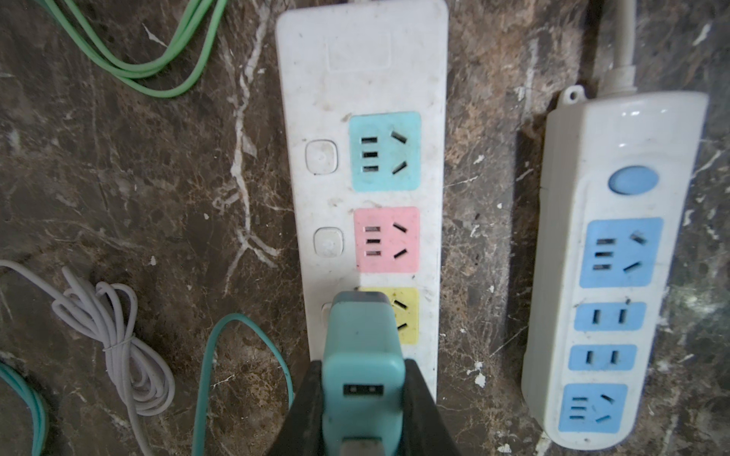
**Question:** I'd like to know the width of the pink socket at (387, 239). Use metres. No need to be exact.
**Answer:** 0.03

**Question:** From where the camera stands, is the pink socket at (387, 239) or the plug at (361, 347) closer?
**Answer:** plug

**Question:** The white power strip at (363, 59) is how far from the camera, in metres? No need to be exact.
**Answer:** 0.12

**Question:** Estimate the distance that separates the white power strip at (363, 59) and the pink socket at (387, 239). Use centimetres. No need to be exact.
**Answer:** 8

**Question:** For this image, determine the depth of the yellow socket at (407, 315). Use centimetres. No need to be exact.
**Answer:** 14

